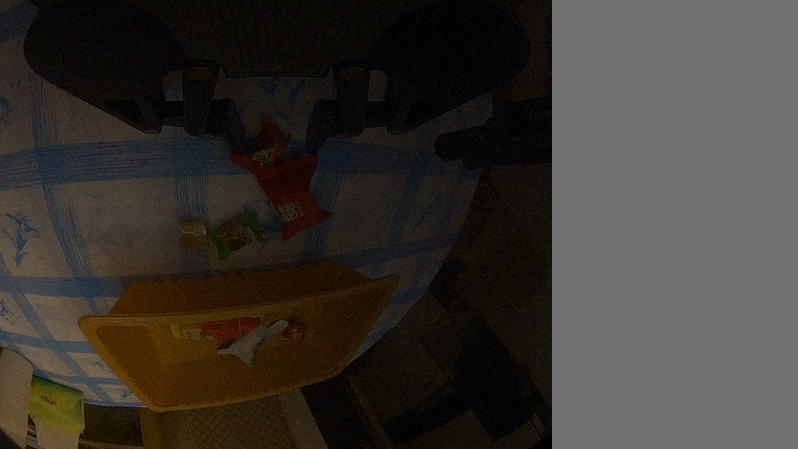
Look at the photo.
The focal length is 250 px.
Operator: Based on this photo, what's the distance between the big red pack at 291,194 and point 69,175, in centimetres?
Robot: roughly 16.8 centimeters
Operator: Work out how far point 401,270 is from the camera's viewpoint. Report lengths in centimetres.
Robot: It's about 34.0 centimeters away.
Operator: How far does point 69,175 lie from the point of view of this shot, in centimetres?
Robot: Roughly 14.2 centimeters.
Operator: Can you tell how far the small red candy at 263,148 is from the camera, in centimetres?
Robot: I'd say 16.8 centimeters.
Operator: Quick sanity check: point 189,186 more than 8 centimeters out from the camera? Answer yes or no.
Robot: yes
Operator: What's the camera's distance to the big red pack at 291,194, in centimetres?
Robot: 18.8 centimeters from the camera.
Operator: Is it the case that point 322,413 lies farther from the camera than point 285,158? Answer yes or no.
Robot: yes
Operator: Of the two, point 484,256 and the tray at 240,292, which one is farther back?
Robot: Farther: point 484,256
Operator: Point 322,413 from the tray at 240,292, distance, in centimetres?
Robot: I'd say 305.9 centimeters.
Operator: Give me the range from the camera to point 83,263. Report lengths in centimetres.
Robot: I'd say 17.9 centimeters.
